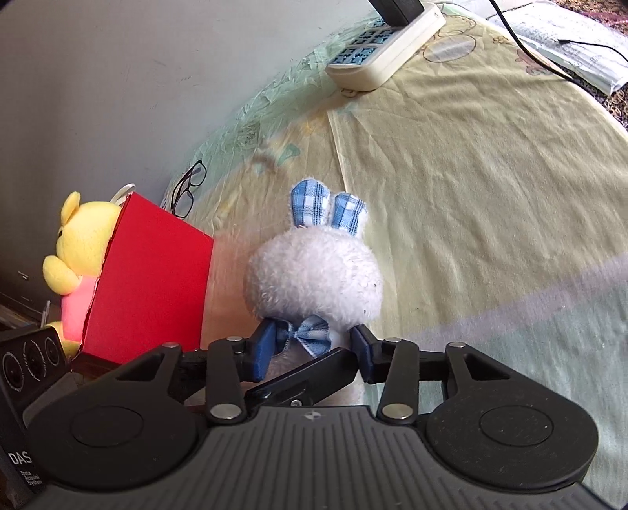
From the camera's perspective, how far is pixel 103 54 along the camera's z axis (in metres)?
0.41

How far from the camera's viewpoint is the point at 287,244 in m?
0.14

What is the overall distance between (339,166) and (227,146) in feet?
1.12

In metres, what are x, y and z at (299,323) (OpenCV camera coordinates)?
(-0.007, 0.030, 0.127)

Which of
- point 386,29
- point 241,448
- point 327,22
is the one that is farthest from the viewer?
point 327,22

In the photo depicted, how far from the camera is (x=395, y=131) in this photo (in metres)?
0.24

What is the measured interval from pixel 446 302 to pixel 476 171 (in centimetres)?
9.3

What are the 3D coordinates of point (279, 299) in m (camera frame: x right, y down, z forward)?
(-0.015, 0.020, 0.128)

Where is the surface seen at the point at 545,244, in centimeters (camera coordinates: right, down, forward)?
(12.9, -0.6, 12.6)

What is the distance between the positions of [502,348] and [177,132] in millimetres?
767

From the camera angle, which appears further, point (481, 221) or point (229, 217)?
point (229, 217)

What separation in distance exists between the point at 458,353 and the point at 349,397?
88mm

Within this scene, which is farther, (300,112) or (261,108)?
(261,108)

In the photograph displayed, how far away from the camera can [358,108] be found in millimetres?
294

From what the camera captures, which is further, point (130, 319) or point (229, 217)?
point (229, 217)

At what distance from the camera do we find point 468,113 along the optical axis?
194 mm

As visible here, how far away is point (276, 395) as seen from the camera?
0.303 ft

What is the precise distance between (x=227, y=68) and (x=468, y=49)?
48.9 cm

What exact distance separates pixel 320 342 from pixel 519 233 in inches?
5.03

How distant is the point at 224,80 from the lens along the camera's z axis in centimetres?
53.8

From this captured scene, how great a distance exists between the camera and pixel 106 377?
58 mm

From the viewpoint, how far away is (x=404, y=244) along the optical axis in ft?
0.63

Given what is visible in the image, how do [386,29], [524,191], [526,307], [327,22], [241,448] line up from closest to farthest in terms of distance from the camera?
[241,448] < [526,307] < [524,191] < [386,29] < [327,22]
